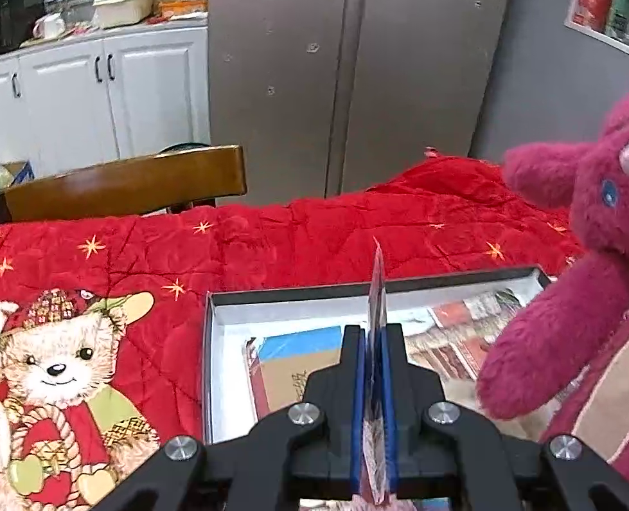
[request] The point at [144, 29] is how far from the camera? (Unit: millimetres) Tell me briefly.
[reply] The estimated depth of the point at [144, 29] from the camera is 1236 millimetres.
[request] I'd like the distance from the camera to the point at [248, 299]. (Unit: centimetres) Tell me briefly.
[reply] The point at [248, 299] has a depth from the camera of 31.4 centimetres.
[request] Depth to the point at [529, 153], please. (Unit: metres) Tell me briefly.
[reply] The point at [529, 153] sits 0.140 metres from the camera.
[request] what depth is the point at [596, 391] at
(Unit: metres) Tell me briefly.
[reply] From the viewpoint of this photo, the point at [596, 391] is 0.099 metres away.
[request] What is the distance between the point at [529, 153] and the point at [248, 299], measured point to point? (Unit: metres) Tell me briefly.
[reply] The Euclidean distance from the point at [529, 153] to the point at [248, 299] measures 0.236 metres.
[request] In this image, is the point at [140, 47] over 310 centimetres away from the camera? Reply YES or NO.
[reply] NO
